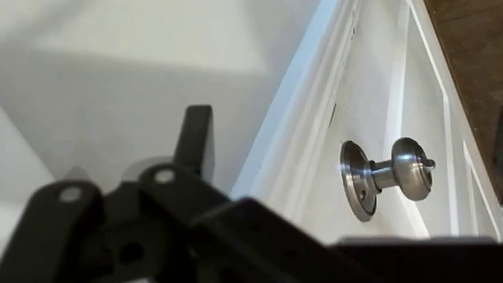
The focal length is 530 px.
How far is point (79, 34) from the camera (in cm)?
19.7
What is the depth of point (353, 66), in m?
0.552
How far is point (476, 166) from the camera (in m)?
1.271
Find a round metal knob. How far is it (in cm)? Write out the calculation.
Location: (405, 172)
Endpoints: (343, 181), (431, 177)
Size in pixels = √((431 - 343)² + (181 - 177)²) = 88 px
Real size ≈ 7.0 cm
Depth = focal length × real size / size in pixels = 530 × 7.0 / 88 = 42.2 cm
